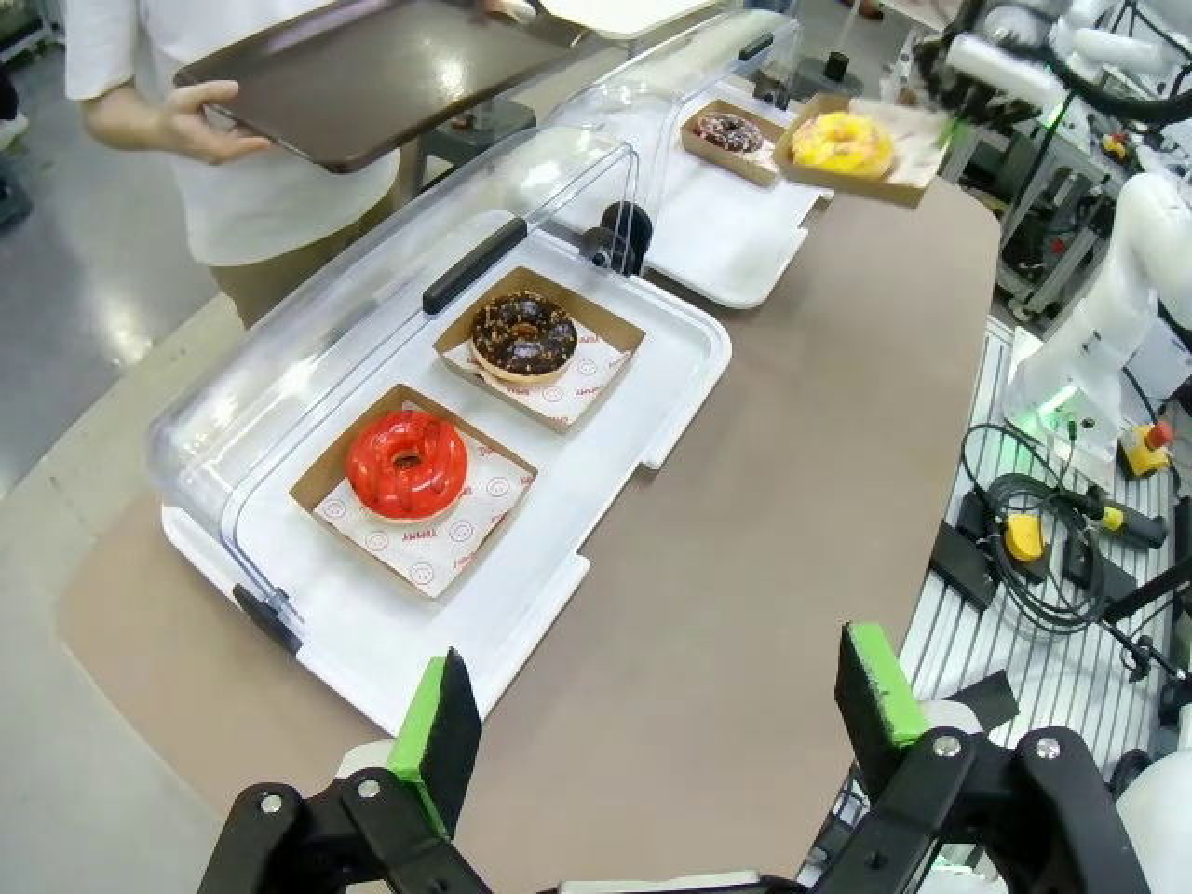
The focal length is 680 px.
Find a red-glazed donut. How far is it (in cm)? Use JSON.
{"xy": [406, 460], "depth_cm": 49.7}
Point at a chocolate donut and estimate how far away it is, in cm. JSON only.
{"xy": [524, 336], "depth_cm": 57.6}
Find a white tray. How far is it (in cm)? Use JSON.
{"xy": [369, 634], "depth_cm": 45.0}
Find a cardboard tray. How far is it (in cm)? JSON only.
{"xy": [602, 321], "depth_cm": 61.0}
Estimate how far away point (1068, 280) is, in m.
1.977
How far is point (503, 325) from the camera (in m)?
0.574
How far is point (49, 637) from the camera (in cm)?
115.1
